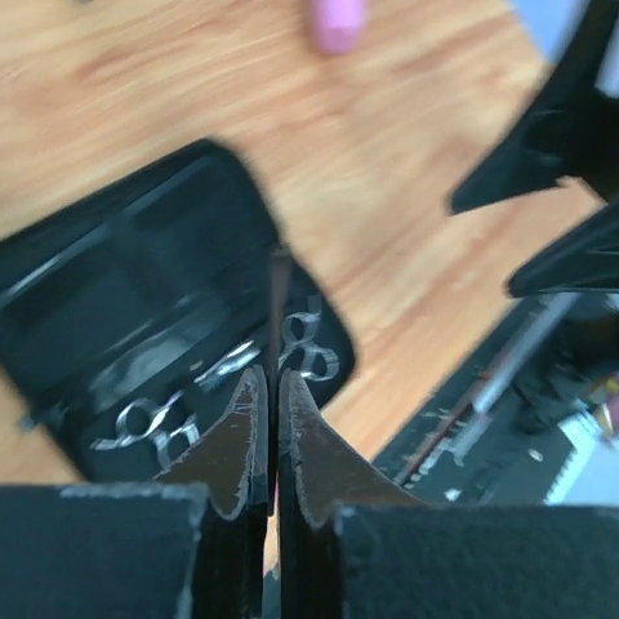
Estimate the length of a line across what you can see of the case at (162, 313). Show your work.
Real size: about 19.6 cm
Edges: (18, 387), (268, 260)
Size in the image = sqrt((268 - 18)^2 + (387 - 260)^2) = 280 px
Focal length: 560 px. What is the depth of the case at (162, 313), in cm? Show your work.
Depth = focal length * real size / size in the image = 560 * 19.6 / 280 = 39.2 cm
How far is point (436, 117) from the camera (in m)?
0.571
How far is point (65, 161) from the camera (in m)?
0.380
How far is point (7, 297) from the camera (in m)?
0.327
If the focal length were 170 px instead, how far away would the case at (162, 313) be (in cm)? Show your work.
Depth = focal length * real size / size in the image = 170 * 19.6 / 280 = 11.9 cm
